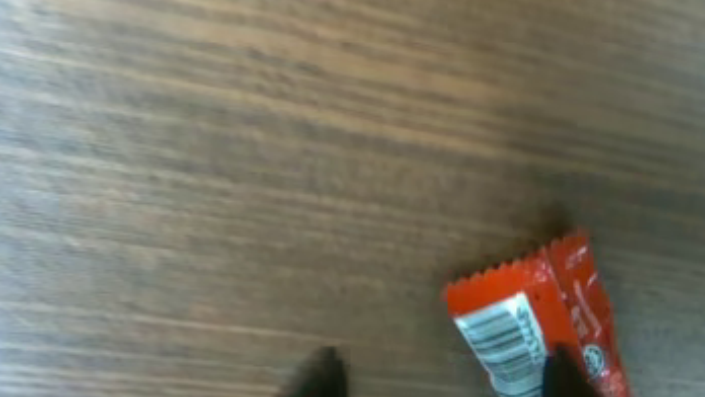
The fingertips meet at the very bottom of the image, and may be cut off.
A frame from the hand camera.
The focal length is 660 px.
Prompt: I'm aiming for the packet seen at (531, 306): left or right from here?
a. right
b. left
Response: a

